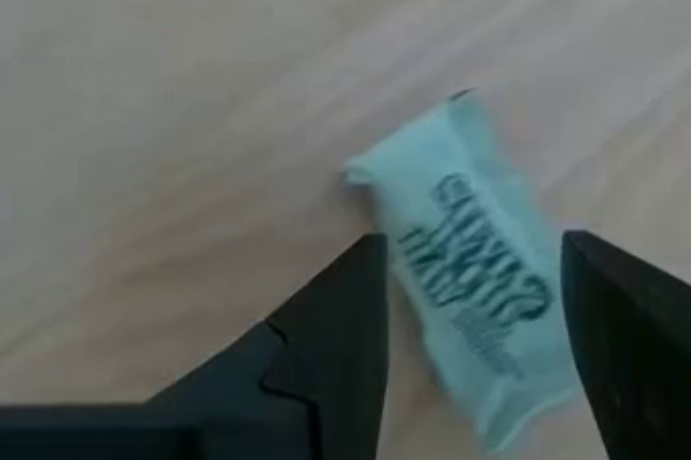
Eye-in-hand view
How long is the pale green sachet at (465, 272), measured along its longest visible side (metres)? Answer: 0.058 m
